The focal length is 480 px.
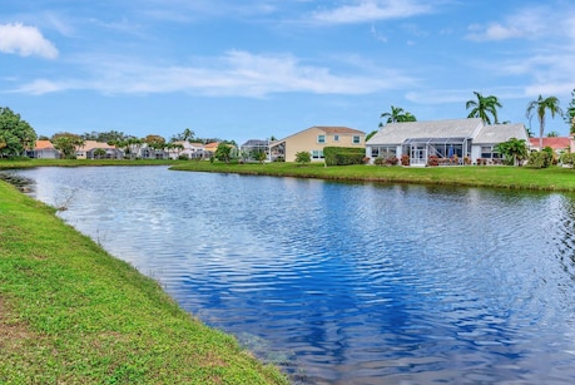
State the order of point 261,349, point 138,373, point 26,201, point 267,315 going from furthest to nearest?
point 26,201
point 267,315
point 261,349
point 138,373

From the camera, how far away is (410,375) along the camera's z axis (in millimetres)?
9041

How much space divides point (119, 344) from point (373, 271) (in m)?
10.8

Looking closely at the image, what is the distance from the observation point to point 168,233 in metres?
23.5

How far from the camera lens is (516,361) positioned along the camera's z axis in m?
9.74

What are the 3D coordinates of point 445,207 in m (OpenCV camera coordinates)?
(11.61, 1.10, 35.09)

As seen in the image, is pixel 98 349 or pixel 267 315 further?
pixel 267 315

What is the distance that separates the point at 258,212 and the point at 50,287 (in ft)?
72.4

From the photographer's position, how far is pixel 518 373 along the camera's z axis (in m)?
9.26

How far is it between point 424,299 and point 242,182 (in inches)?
1985

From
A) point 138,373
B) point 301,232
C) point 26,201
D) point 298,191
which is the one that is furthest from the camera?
point 298,191

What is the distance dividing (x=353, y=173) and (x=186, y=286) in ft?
185

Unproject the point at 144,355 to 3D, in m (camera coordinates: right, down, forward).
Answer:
(-2.13, 2.42, 7.29)

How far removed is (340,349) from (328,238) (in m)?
12.7

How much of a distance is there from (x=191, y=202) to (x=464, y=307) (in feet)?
91.5

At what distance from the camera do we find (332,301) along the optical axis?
13.4 m

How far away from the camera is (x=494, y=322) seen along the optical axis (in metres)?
11.9

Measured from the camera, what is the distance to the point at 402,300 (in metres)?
13.6

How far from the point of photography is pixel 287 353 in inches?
389

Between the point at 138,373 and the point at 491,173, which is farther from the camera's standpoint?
the point at 491,173

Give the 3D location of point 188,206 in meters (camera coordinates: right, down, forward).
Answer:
(-7.22, 1.00, 35.24)

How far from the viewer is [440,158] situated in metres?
76.5

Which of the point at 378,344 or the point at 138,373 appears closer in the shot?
the point at 138,373
